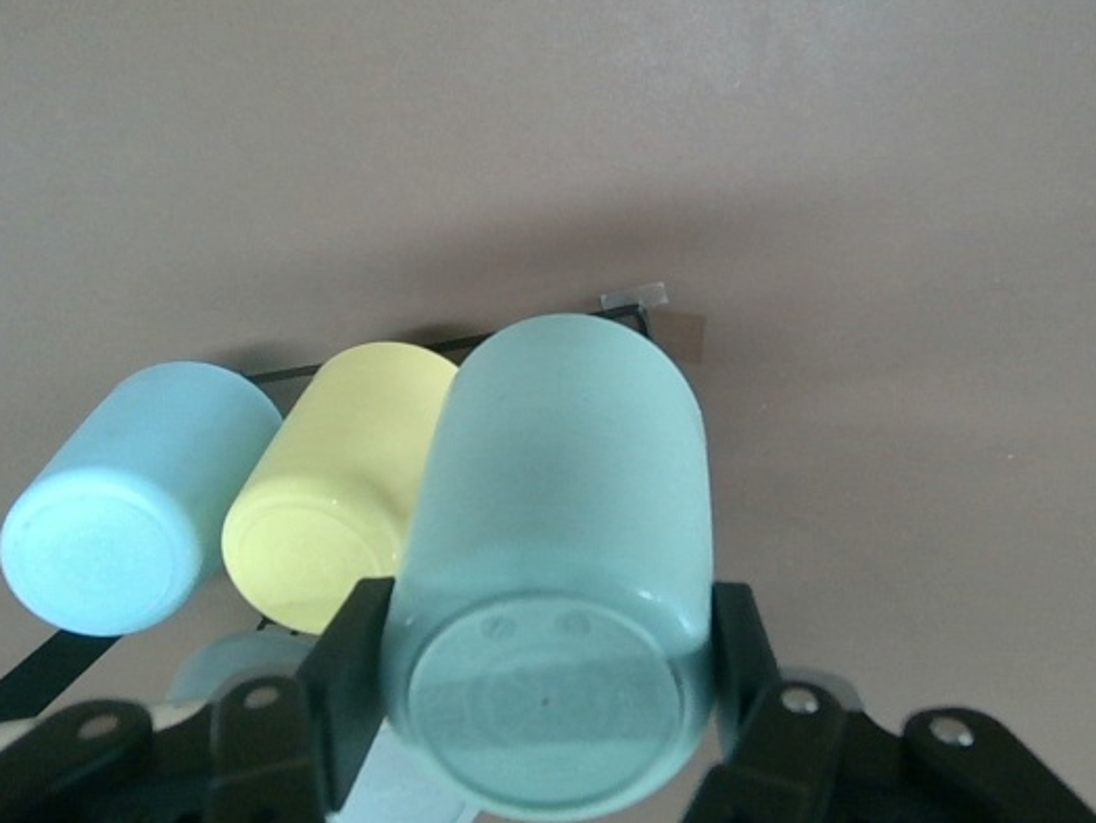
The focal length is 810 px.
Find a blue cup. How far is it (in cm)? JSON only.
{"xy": [545, 659], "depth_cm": 12.7}
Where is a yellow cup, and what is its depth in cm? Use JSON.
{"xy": [322, 512], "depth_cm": 23.5}
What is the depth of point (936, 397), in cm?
38.3
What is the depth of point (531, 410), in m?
0.165
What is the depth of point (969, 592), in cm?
40.9
